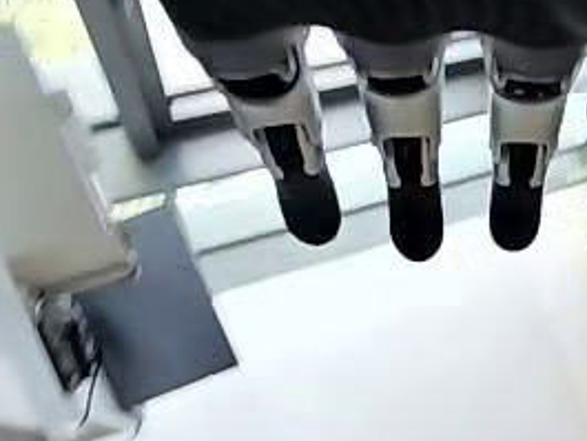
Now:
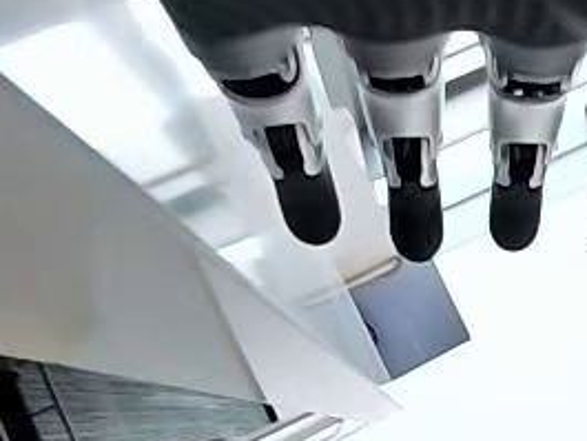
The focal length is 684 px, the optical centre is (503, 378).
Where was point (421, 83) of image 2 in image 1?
on the gripper
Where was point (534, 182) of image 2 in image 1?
on the gripper
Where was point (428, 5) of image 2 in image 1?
on the gripper
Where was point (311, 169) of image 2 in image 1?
on the gripper
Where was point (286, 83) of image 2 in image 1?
on the gripper
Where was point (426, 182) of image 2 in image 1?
on the gripper
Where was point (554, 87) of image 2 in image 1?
on the gripper
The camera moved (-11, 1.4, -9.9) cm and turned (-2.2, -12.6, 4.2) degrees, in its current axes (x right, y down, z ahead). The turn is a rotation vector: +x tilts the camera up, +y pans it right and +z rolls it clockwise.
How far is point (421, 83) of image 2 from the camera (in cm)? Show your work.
In image 1: it moves with the camera, so can't triangulate
Estimated depth: about 13.0 cm
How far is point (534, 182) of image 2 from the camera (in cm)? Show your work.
In image 1: it moves with the camera, so can't triangulate
Estimated depth: about 16.7 cm
